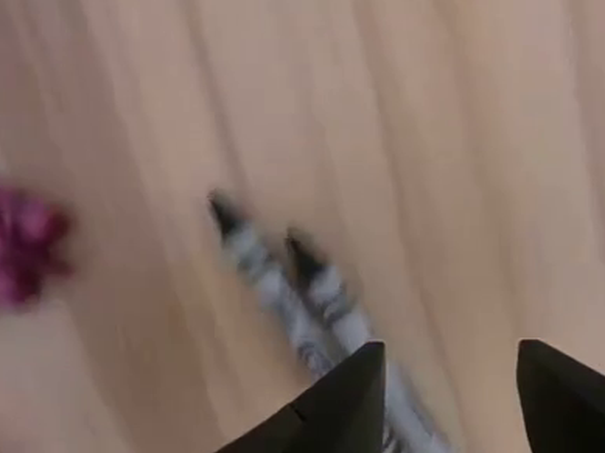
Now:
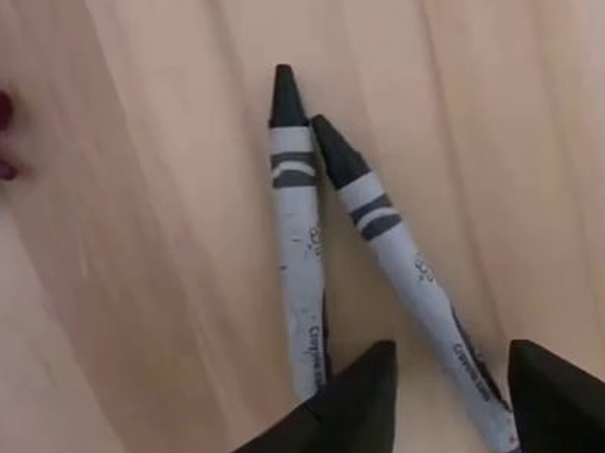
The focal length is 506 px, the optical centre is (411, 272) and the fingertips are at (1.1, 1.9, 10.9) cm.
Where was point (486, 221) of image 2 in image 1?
[431, 285]
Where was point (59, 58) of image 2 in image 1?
[105, 185]
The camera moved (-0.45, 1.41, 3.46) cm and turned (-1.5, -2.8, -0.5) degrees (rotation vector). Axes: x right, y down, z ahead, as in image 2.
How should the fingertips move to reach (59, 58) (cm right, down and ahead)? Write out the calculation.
Same point in image 1: (105, 185)
Lens distortion: small
Without the rotation = (105, 185) rotated by (1.5, 2.8, 0.5) degrees = (137, 171)
Parallax in y = 171 - 58 = 113 px
Pixels from centre = 171 - 272 = -101 px
Depth = (focal length * move down - pixels from centre * move ahead) / parallax = (506 * 1.41 - (-101) * 3.46) / 113 = (713.46 - (-349.46)) / 113 = 1062.92 / 113 = 9.4 cm
Right of the camera = (x - centre x) * depth / focal length = (59 - 411) * 9.4 / 506 = -6.5 cm
Down from the camera = (y - centre y) * depth / focal length = (58 - 272) * 9.4 / 506 = -4.0 cm
Offset = (right, down, depth) - fingertips = (-6.5, -4.0, 9.4) - (1.1, 1.9, 10.9) = (-7.6, -5.9, -1.5) cm
Between the fingers? no
